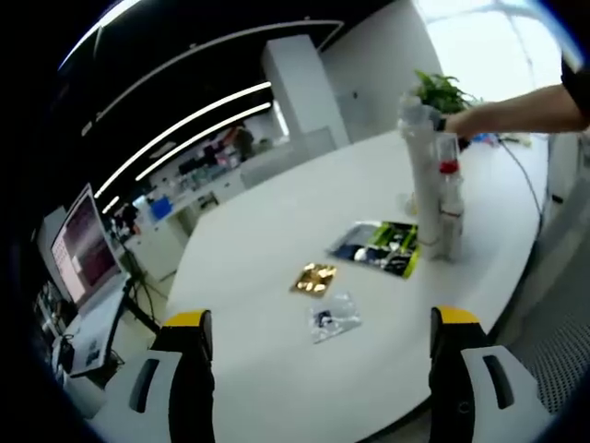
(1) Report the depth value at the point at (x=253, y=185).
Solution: ~49.8 in
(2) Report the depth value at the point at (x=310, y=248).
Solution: ~15.2 in
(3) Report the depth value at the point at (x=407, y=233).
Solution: ~12.3 in
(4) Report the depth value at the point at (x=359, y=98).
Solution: ~103.7 in
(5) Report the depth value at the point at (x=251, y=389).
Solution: ~6.7 in
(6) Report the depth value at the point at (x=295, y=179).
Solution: ~34.7 in
